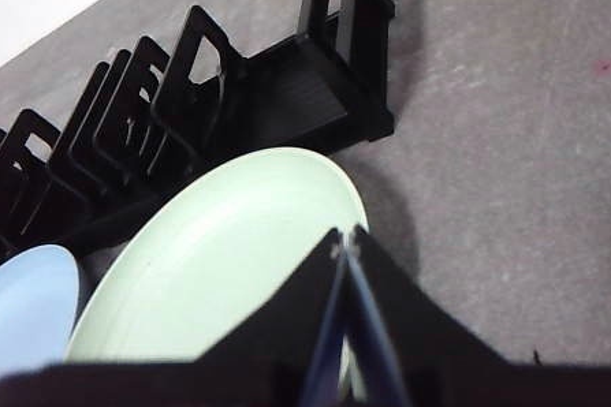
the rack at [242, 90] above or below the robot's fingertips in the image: above
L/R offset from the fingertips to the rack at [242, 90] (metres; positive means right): -0.07
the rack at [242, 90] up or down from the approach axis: down
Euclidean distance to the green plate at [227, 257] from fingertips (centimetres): 22
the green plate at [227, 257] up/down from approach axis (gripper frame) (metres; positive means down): 0.12
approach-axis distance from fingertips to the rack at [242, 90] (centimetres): 31
